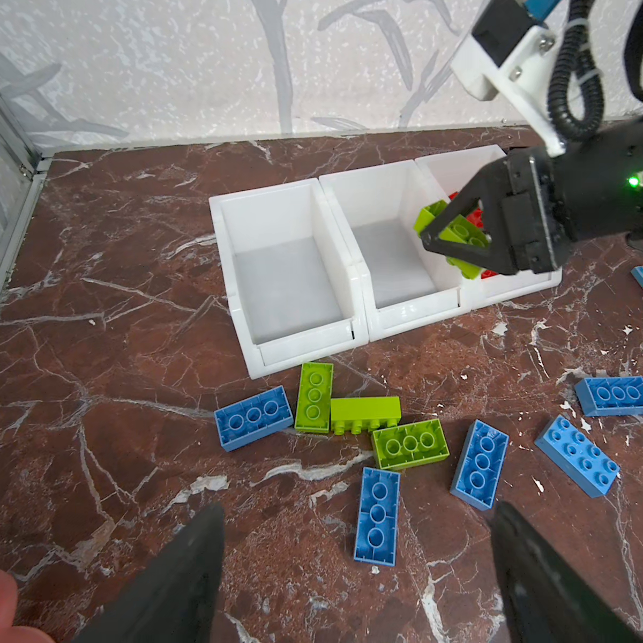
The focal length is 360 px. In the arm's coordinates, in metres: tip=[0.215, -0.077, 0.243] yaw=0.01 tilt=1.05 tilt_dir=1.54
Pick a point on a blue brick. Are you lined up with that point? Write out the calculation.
Blue brick: at (376, 515)
Going straight down, the gripper lands at: (332, 561)
Offset right in the picture ≈ 0.036 m
Offset up in the picture ≈ 0.030 m
Picture right, in the arm's axes = (cos(yaw), sin(yaw)) = (cos(0.01), sin(0.01)) = (1.000, 0.010)
Picture up, in the arm's axes = (-sin(yaw), cos(yaw)) = (-0.010, 1.000)
Move = offset right × picture right + offset up × picture up = 0.036 × (1.000, 0.010) + 0.030 × (-0.010, 1.000) = (0.036, 0.030) m
New position = tip + move = (0.215, -0.077) + (0.036, 0.030) = (0.251, -0.047) m
Length of the move = √(0.036² + 0.030²) = 0.047 m
Lined up (within 0.02 m)? 0.047 ≥ 0.02, so no
